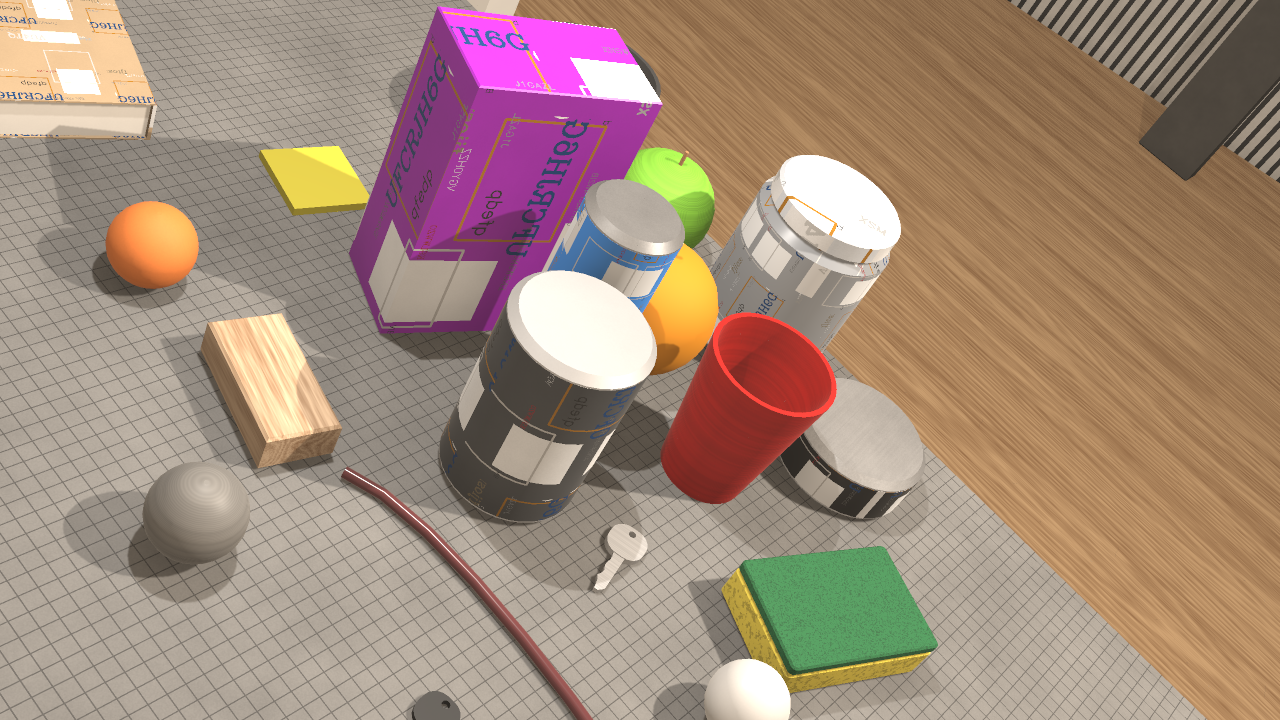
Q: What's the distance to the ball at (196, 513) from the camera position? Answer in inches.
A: 20.3 inches.
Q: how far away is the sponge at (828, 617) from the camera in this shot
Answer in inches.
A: 25.1 inches.
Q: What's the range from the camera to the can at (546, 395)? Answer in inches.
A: 22.3 inches.
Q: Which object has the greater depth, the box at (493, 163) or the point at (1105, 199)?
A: The point at (1105, 199).
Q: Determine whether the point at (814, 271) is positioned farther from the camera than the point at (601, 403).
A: Yes.
